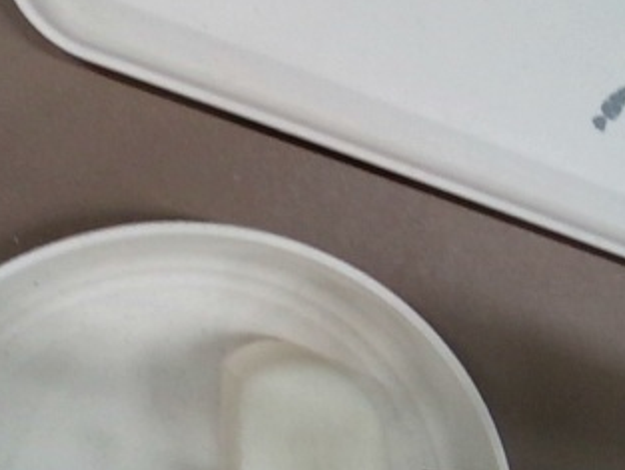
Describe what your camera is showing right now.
A round white dish holding a pale, rounded object sits on a brownish surface, near the edge of a white tray-like item with a grey mark on it.

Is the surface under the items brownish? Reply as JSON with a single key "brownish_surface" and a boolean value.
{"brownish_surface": true}

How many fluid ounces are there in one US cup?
There are 8 US fluid ounces in one US cup.

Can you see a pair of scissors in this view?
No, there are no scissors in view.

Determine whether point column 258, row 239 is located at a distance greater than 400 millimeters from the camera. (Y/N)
N

